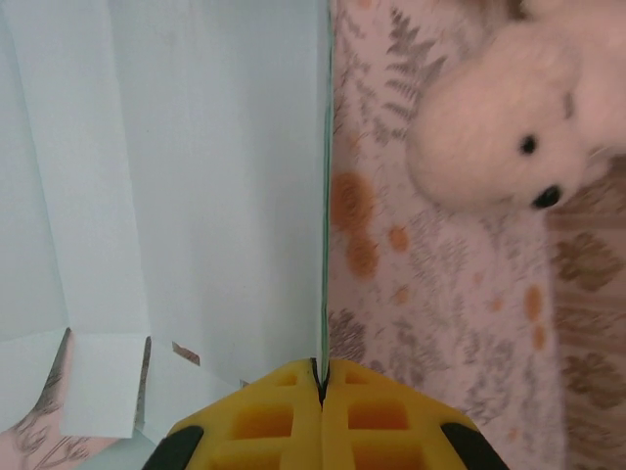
Of the two, the spot at (112, 438) and the spot at (470, 143), the farther is the spot at (470, 143).
Between the spot at (496, 209) and the spot at (90, 229), the one more in the foreground is the spot at (90, 229).
The distance from the camera to the spot at (153, 394) is 18 cm.
The real-world distance between the spot at (112, 438) and the spot at (76, 128) is approximately 15 cm.
The real-world distance between the spot at (470, 143) and the spot at (109, 367) is approximately 24 cm.
The spot at (109, 367) sits 18 cm from the camera.
The estimated distance from the spot at (90, 229) to the spot at (153, 394) is 8 cm.
